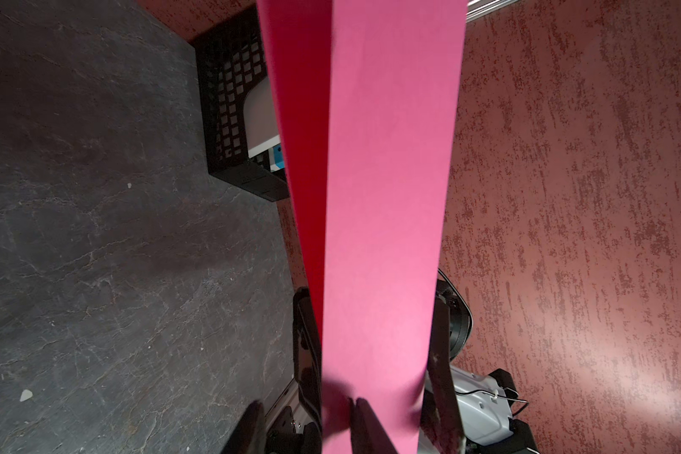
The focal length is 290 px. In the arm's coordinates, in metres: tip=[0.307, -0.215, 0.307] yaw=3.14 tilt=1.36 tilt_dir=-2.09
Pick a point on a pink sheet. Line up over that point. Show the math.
Pink sheet: at (397, 45)
Going straight down, the gripper lands at: (308, 413)
Error right in the picture: about -0.065 m (measured parallel to the ground, though from here the point appears right of the landing spot)
Error up in the picture: about 0.056 m
Picture right, in the arm's axes = (cos(yaw), sin(yaw)) = (cos(3.14), sin(3.14)) = (-1.000, 0.002)
Picture up, in the arm's axes = (-sin(yaw), cos(yaw)) = (-0.002, -1.000)
Move = error right * picture right + error up * picture up = -0.065 * (-1.000, 0.002) + 0.056 * (-0.002, -1.000) = (0.065, -0.056) m
Goal = tip + move = (0.307, -0.215) + (0.065, -0.056) = (0.372, -0.271) m
Length of the move = sqrt(0.065^2 + (-0.056)^2) = 0.086 m
Already lined up (within 0.02 m)? 0.086 >= 0.02, so no
